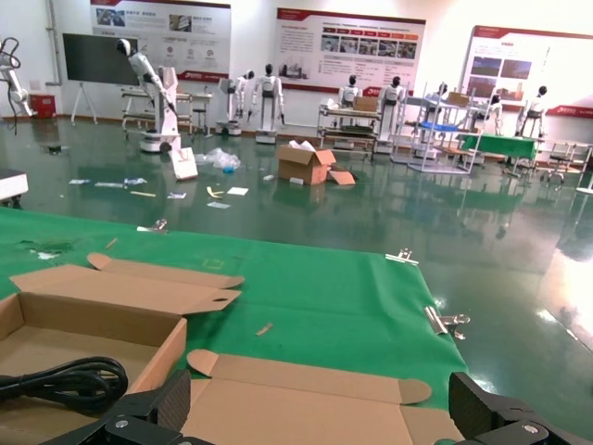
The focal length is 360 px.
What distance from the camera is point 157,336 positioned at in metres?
0.476

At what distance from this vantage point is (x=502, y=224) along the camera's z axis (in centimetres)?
360.1

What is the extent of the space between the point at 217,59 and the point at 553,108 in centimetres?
554.0

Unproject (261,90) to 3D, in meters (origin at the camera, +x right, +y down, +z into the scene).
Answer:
(-0.605, -2.217, 5.974)

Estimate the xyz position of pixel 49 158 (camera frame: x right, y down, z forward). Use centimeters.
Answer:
(-302.2, -81.2, 436.1)

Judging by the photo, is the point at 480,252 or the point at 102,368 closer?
the point at 102,368

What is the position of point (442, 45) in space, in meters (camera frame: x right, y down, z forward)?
(2.307, -2.869, 5.768)

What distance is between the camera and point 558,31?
5474mm

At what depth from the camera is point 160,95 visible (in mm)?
4743

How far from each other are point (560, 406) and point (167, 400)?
1839mm

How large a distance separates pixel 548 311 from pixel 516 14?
533.5 cm

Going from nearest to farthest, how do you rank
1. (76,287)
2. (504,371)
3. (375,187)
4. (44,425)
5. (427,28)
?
(44,425), (76,287), (504,371), (375,187), (427,28)

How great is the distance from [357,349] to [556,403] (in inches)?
57.41

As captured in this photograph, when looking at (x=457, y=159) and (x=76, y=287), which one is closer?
(x=76, y=287)

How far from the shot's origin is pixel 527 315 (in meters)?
2.073

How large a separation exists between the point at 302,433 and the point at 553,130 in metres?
7.079

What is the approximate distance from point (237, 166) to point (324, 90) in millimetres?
2399

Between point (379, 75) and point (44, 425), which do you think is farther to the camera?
point (379, 75)

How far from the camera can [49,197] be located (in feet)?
10.481

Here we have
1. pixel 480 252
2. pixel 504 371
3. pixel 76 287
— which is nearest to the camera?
pixel 76 287

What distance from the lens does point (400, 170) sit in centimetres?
539.6

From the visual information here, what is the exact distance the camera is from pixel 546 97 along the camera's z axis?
563.6 centimetres

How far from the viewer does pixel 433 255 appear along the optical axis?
9.157 ft
